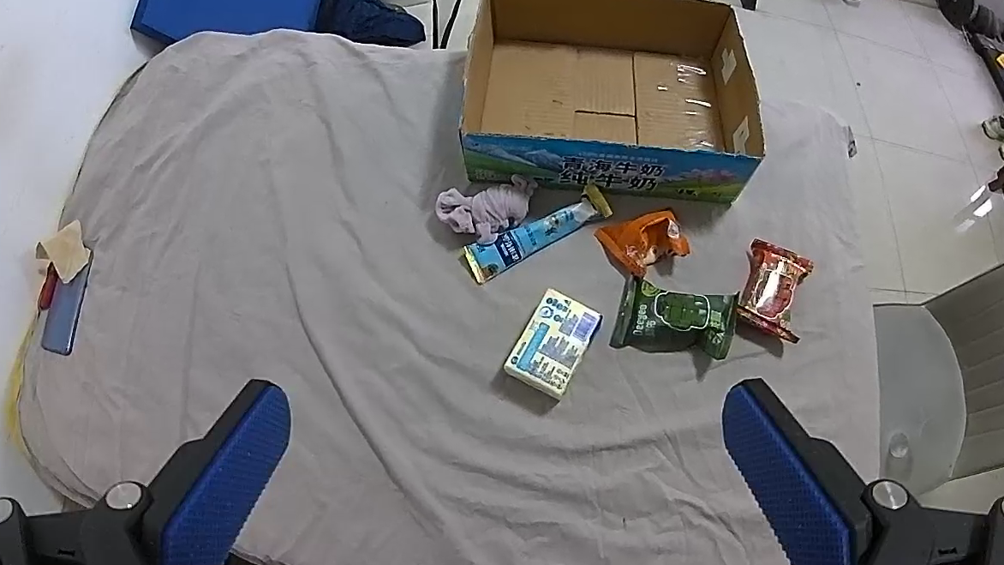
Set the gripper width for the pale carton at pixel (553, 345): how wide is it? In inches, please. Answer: 2.4 inches
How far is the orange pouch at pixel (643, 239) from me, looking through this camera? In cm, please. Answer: 53.9 centimeters
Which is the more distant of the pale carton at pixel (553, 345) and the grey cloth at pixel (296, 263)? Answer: The grey cloth
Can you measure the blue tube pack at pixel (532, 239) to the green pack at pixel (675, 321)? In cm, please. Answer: 17.3 centimeters
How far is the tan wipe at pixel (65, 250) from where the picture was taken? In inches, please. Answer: 21.3 inches
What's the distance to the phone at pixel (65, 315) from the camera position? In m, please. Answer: 0.516 meters
